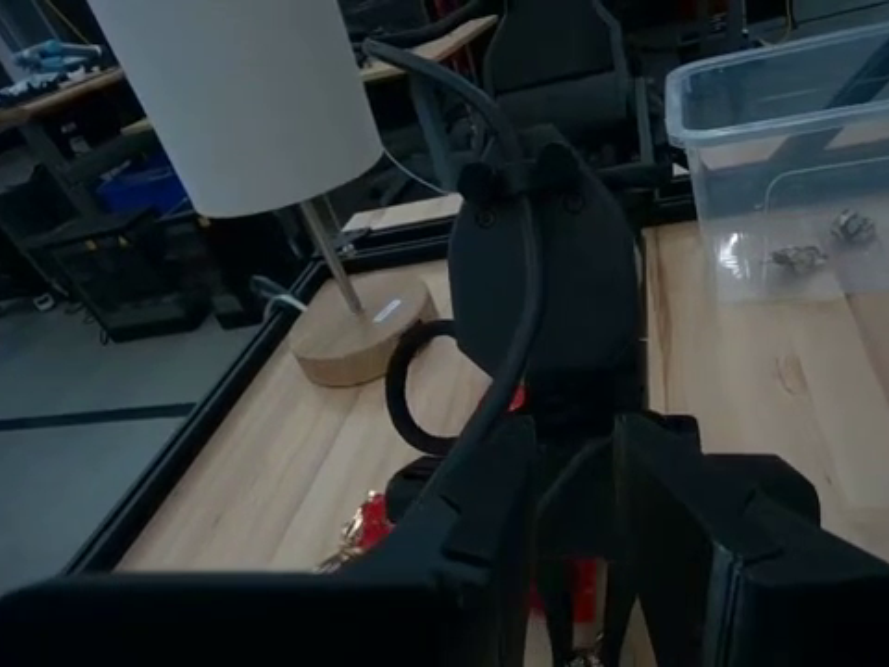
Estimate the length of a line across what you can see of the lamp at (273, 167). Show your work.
Real size ≈ 14.8 cm
Opposite edges: (195, 208), (371, 117)
Size in the image = sqrt((371 - 195)^2 + (208 - 117)^2) = 198 px
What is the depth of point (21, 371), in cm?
281.7
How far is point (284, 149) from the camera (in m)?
0.415
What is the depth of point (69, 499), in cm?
193.5
